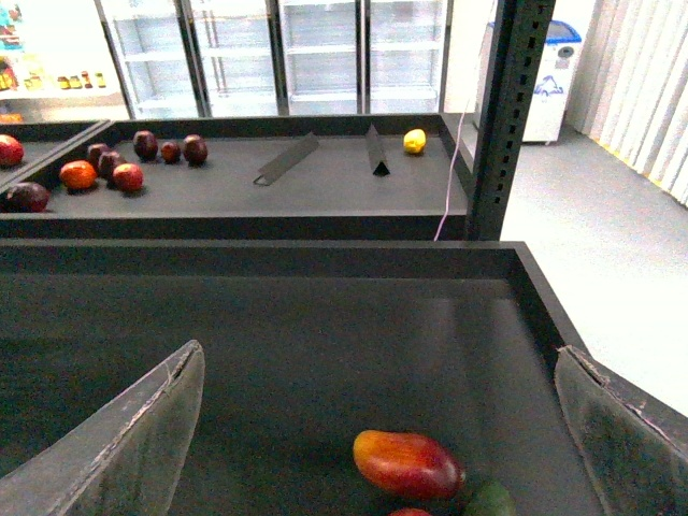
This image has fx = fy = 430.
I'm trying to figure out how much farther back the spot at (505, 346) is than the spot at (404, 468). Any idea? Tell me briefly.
About 21.9 centimetres further away.
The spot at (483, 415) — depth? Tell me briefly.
55.1 centimetres from the camera.
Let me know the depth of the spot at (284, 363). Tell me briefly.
Approximately 63.6 centimetres.
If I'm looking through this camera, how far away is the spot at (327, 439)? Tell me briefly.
Estimated at 51.8 centimetres.
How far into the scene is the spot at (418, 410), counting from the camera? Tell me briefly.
Roughly 55.7 centimetres from the viewpoint.
